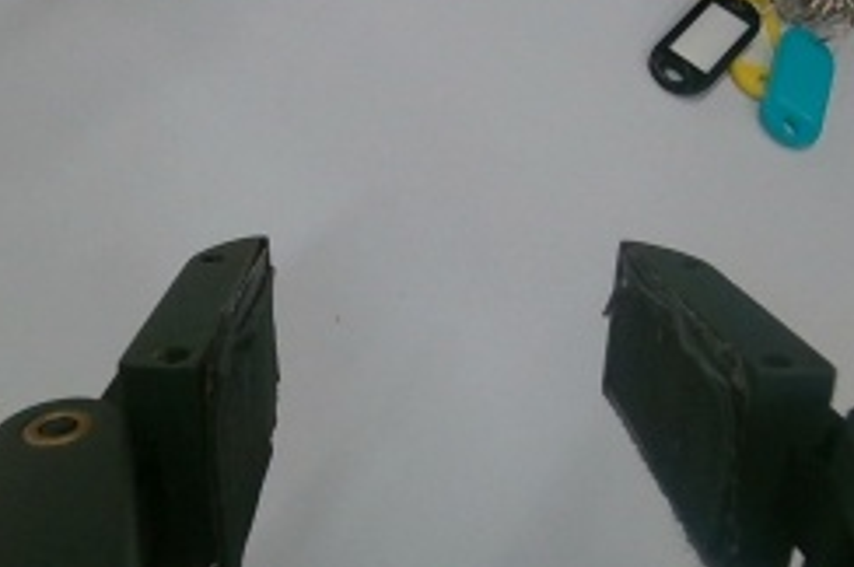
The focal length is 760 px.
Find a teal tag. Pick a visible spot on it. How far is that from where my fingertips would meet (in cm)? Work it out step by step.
Where the fingertips would meet: pixel (429, 279), depth ≈ 10.8 cm
Teal tag: pixel (796, 106), depth ≈ 23.6 cm
Ahead = object depth - fingertip depth = 23.6 - 10.8 = 12.8 cm
Right of the fingertips ≈ 12.0 cm
Down from the fingertips ≈ -6.0 cm
Straight-line distance = √(ahead² + right² + down²) = √(12.8² + 12.0² + (-6.0)²) = 18.5 cm
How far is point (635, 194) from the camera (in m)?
0.22
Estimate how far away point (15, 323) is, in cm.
17.1
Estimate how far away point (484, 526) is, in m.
0.17
